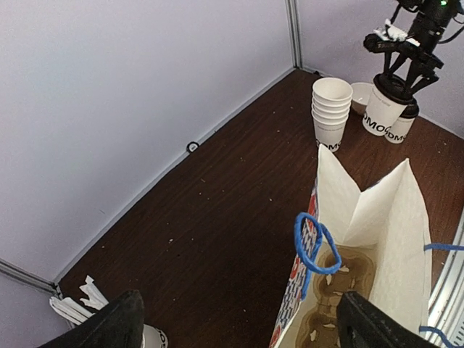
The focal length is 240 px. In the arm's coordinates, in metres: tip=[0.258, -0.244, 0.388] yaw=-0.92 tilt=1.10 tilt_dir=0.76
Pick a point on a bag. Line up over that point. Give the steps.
Bag: at (378, 225)
Going straight down, the gripper lands at: (284, 333)
Gap right in the image: about 0.168 m
Gap up in the image: about 0.141 m
Image right, in the arm's axes = (cos(yaw), sin(yaw)) = (cos(-0.92), sin(-0.92)) = (0.606, -0.796)
Image up, in the arm's axes = (-sin(yaw), cos(yaw)) = (0.796, 0.606)
Move = gap right * image right + gap up * image up = 0.168 * (0.606, -0.796) + 0.141 * (0.796, 0.606) = (0.214, -0.048) m
Goal = tip + move = (0.258, -0.244) + (0.214, -0.048) = (0.472, -0.292) m
Distance to move = sqrt(0.214^2 + (-0.048)^2) = 0.219 m
Lined up before the move (within 0.02 m)? 0.219 >= 0.02, so no
